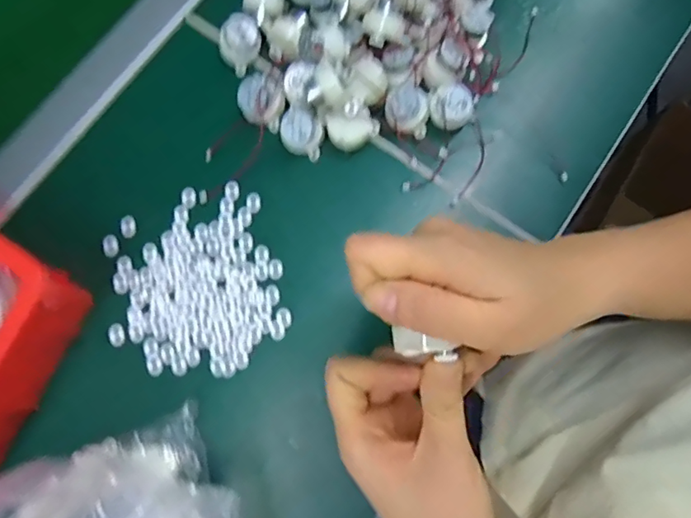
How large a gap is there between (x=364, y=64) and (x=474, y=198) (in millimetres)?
130

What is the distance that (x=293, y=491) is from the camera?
0.414 m

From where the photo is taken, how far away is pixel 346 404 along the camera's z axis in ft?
0.853

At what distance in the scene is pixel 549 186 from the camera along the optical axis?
38.9 centimetres

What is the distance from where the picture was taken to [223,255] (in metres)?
0.382

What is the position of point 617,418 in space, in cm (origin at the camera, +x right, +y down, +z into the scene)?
(17.4, 10.1, 33.7)

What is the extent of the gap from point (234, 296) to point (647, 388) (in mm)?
285

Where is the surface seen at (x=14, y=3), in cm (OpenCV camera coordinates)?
(-41.0, -31.6, 62.5)

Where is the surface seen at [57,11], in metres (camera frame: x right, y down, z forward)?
(-0.371, -0.320, 0.651)

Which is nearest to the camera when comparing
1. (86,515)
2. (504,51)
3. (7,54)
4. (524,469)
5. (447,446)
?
(447,446)

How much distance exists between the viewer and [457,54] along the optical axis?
1.235ft

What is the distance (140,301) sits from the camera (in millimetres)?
376

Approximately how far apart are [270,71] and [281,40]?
2.8 centimetres

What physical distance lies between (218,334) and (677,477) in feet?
0.906

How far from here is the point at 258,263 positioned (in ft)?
1.249

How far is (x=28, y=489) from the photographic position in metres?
0.308

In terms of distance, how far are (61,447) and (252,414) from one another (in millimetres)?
135

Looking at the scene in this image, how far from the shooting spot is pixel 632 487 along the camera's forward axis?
0.251 m

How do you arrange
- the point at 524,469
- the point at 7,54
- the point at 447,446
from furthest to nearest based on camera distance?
1. the point at 7,54
2. the point at 524,469
3. the point at 447,446

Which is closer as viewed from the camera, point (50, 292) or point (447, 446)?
point (447, 446)

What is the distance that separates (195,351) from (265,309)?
0.184 ft

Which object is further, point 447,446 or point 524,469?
point 524,469

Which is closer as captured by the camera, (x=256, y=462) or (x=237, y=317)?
(x=237, y=317)
